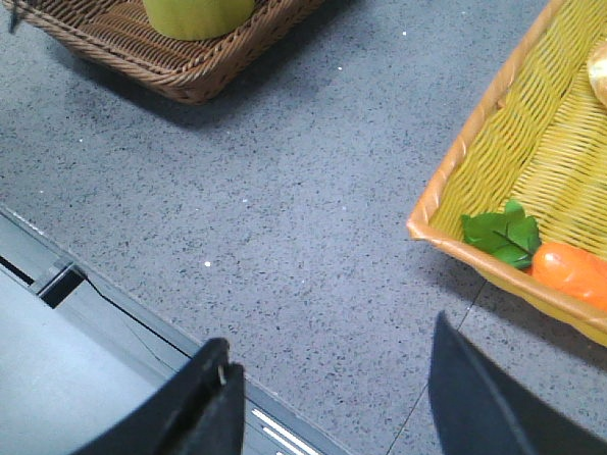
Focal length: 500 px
<question>Quick one: is the yellow basket at (530,174) leftward of the tool tip? (Y/N)</question>
<answer>N</answer>
<question>The carrot at (586,276), left of the hand or right of it?</question>
<answer>right</answer>
